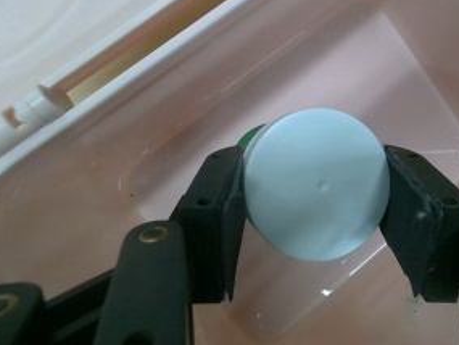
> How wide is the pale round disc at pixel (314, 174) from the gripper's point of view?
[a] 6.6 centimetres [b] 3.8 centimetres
[b]
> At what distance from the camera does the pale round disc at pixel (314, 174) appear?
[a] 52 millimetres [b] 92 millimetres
[b]
